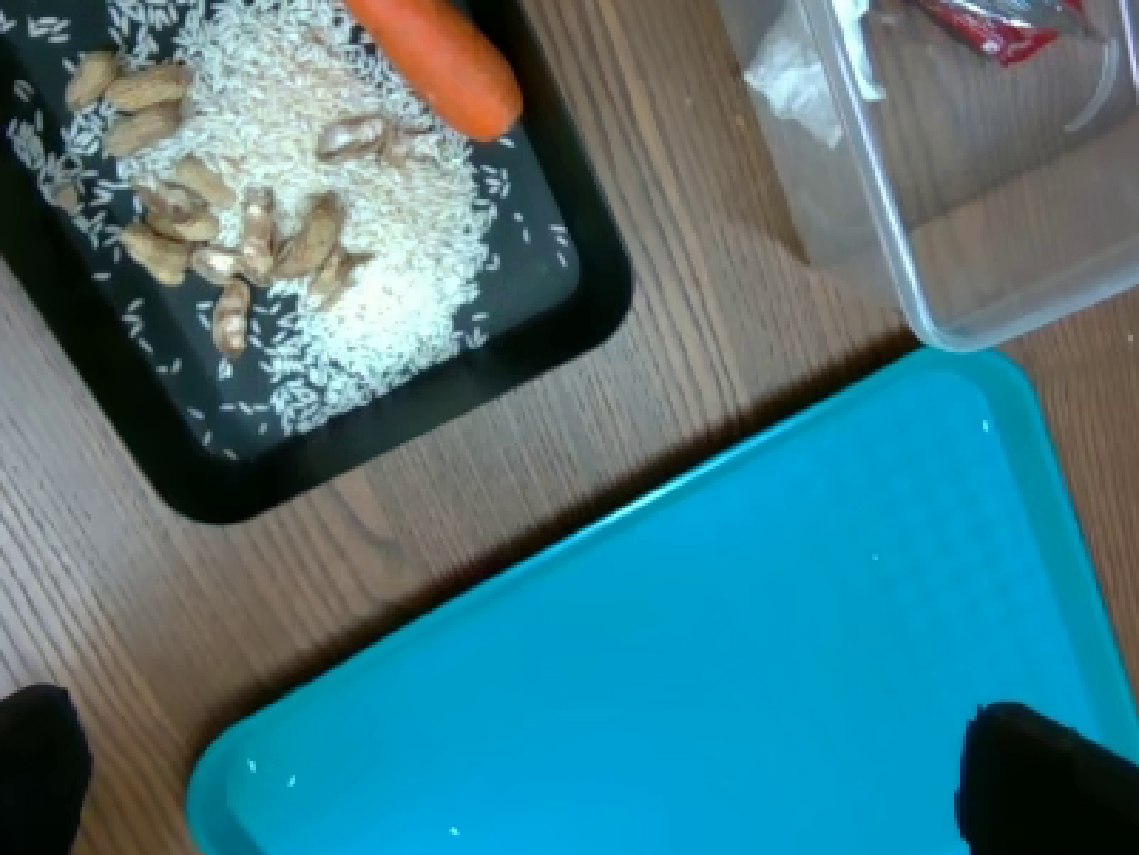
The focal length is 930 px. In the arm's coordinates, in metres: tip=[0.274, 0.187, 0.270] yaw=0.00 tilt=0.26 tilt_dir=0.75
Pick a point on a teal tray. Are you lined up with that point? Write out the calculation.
Teal tray: at (651, 737)
Where the gripper would land: (388, 307)
Error right in the picture ≈ 0.116 m
Error up in the picture ≈ -0.205 m
Picture right, in the arm's axes = (cos(yaw), sin(yaw)) = (cos(0.00), sin(0.00)) = (1.000, 0.000)
Picture up, in the arm's axes = (-sin(yaw), cos(yaw)) = (0.000, 1.000)
Move = error right × picture right + error up × picture up = 0.116 × (1.000, 0.000) + (-0.205) × (0.000, 1.000) = (0.116, -0.205) m
New position = tip + move = (0.274, 0.187) + (0.116, -0.205) = (0.390, -0.018) m
Length of the move = √(0.116² + (-0.205)²) = 0.236 m
Lined up (within 0.02 m)? 0.236 ≥ 0.02, so no
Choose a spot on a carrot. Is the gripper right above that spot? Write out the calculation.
Carrot: at (438, 49)
Where the gripper would land: (388, 307)
Error right in the picture ≈ 0.018 m
Error up in the picture ≈ 0.091 m
Picture right, in the arm's axes = (cos(yaw), sin(yaw)) = (cos(0.00), sin(0.00)) = (1.000, 0.000)
Picture up, in the arm's axes = (-sin(yaw), cos(yaw)) = (0.000, 1.000)
Move = error right × picture right + error up × picture up = 0.018 × (1.000, 0.000) + 0.091 × (0.000, 1.000) = (0.018, 0.091) m
New position = tip + move = (0.274, 0.187) + (0.018, 0.091) = (0.292, 0.278) m
Length of the move = √(0.018² + 0.091²) = 0.093 m
Lined up (within 0.02 m)? 0.093 ≥ 0.02, so no
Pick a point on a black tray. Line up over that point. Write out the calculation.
Black tray: at (228, 467)
Where the gripper would land: (388, 307)
Error right in the picture ≈ -0.064 m
Error up in the picture ≈ -0.062 m
Picture right, in the arm's axes = (cos(yaw), sin(yaw)) = (cos(0.00), sin(0.00)) = (1.000, 0.000)
Picture up, in the arm's axes = (-sin(yaw), cos(yaw)) = (0.000, 1.000)
Move = error right × picture right + error up × picture up = -0.064 × (1.000, 0.000) + (-0.062) × (0.000, 1.000) = (-0.064, -0.062) m
New position = tip + move = (0.274, 0.187) + (-0.064, -0.062) = (0.210, 0.125) m
Length of the move = √((-0.064)² + (-0.062)²) = 0.089 m
Lined up before the move (within 0.02 m)? 0.089 ≥ 0.02, so no
